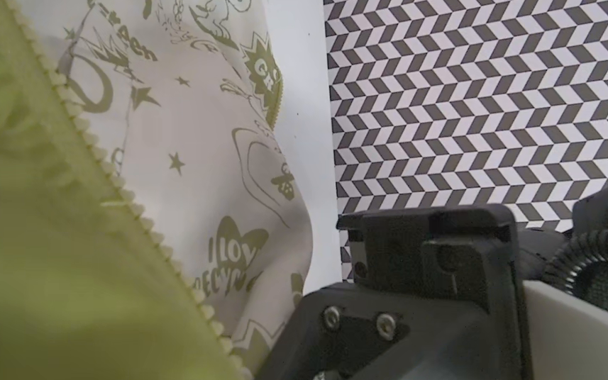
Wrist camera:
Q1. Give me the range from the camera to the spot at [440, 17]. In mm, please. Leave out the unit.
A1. 715

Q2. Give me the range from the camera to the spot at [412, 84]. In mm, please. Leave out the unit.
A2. 735

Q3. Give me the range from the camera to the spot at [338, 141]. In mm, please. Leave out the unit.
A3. 774

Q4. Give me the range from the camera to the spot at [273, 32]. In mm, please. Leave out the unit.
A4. 521

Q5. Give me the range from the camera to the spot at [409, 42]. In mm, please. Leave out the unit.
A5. 731

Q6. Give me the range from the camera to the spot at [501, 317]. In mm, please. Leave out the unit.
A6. 140

